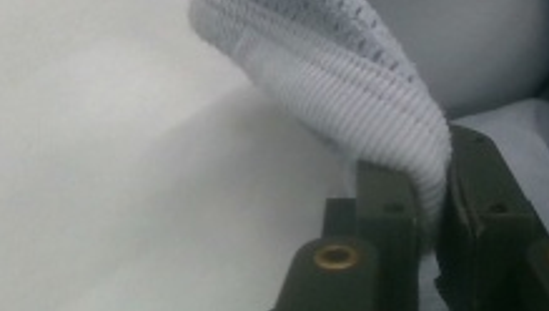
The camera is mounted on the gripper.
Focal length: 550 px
Operator: Okay, the surface at (367, 164) versus the surface at (111, 136): which one's closer to the camera?
Robot: Weighing the surface at (367, 164) against the surface at (111, 136) for camera distance, the nearer is the surface at (367, 164).
Operator: Okay, the surface at (236, 18) versus the surface at (532, 282): which one's closer to the camera?
Robot: Weighing the surface at (236, 18) against the surface at (532, 282) for camera distance, the nearer is the surface at (532, 282).
Operator: The surface at (377, 109) to the surface at (236, 18), how far (cm)?
Robot: The segment joining the surface at (377, 109) and the surface at (236, 18) has a length of 3.3 centimetres.
